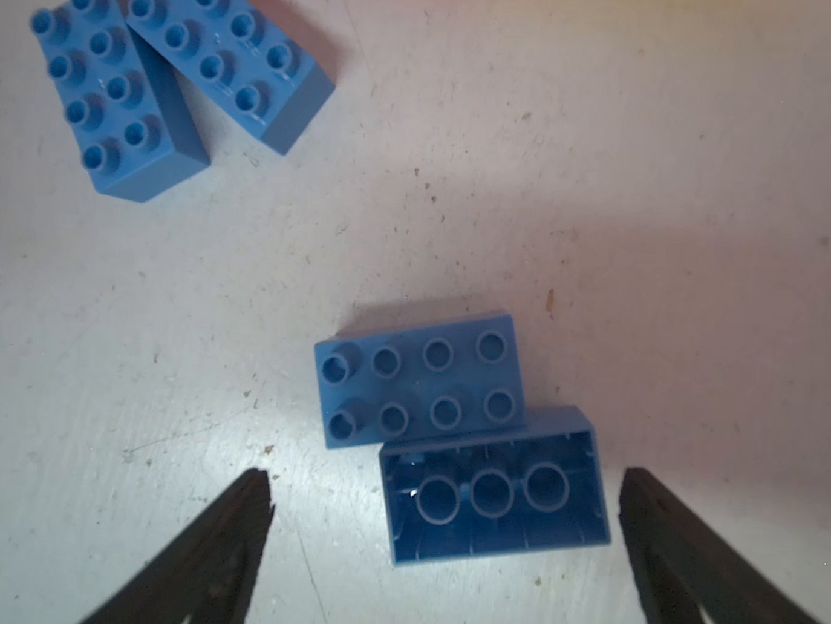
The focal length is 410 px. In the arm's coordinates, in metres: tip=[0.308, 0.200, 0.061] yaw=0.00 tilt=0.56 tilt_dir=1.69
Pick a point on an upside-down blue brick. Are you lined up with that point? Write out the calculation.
Upside-down blue brick: pixel (494, 495)
Spot straight below the gripper: (454, 449)
Gap right in the image ≈ 0.012 m
Gap up in the image ≈ -0.014 m
Image right, in the arm's axes = (cos(yaw), sin(yaw)) = (cos(0.00), sin(0.00)) = (1.000, 0.000)
Image up, in the arm's axes = (-sin(yaw), cos(yaw)) = (0.000, 1.000)
Move = gap right × image right + gap up × image up = 0.012 × (1.000, 0.000) + (-0.014) × (0.000, 1.000) = (0.012, -0.014) m
Goal = tip + move = (0.308, 0.200) + (0.012, -0.014) = (0.320, 0.186) m
Length of the move = √(0.012² + (-0.014)²) = 0.018 m
Lined up (within 0.02 m)? 0.018 < 0.02, so yes
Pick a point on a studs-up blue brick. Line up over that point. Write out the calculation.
Studs-up blue brick: pixel (418, 379)
Spot straight below the gripper: (454, 449)
Gap right in the image ≈ -0.012 m
Gap up in the image ≈ 0.018 m
Image right, in the arm's axes = (cos(yaw), sin(yaw)) = (cos(0.00), sin(0.00)) = (1.000, 0.000)
Image up, in the arm's axes = (-sin(yaw), cos(yaw)) = (0.000, 1.000)
Move = gap right × image right + gap up × image up = -0.012 × (1.000, 0.000) + 0.018 × (0.000, 1.000) = (-0.012, 0.018) m
Goal = tip + move = (0.308, 0.200) + (-0.012, 0.018) = (0.296, 0.218) m
Length of the move = √((-0.012)² + 0.018²) = 0.022 m
Lined up before the move (within 0.02 m)? 0.022 ≥ 0.02, so no
